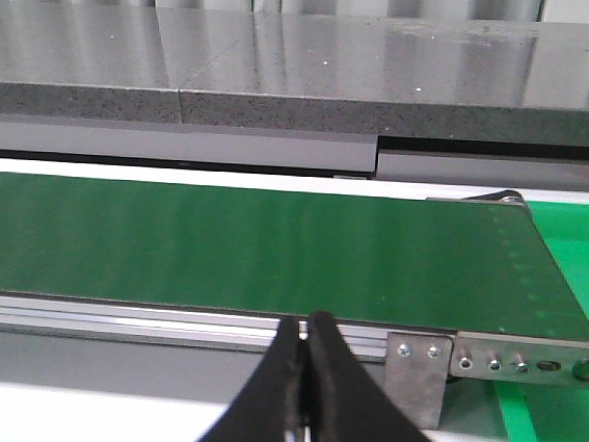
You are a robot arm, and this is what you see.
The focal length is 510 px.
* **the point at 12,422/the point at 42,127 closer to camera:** the point at 12,422
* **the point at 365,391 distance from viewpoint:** 81 millimeters
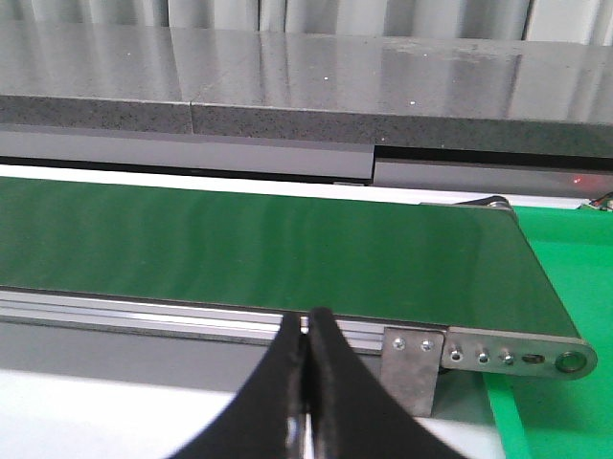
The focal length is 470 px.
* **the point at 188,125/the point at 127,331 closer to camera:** the point at 127,331
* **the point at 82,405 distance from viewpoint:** 303 millimeters
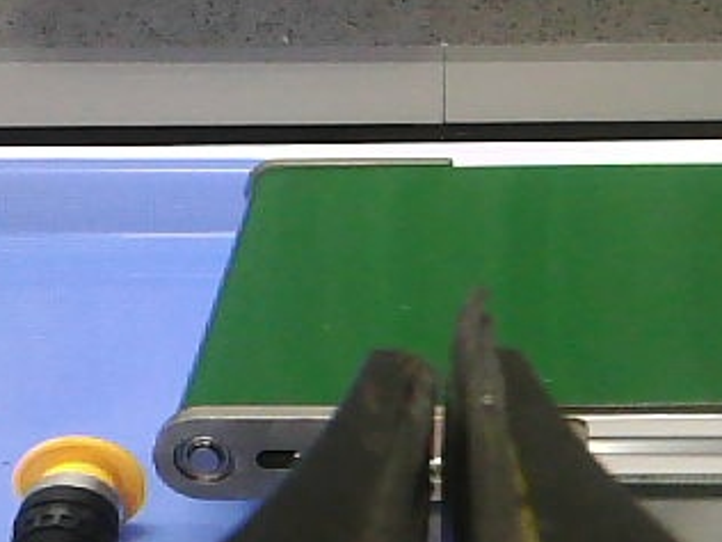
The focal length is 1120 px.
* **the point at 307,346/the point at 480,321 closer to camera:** the point at 480,321
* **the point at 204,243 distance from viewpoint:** 521 millimeters
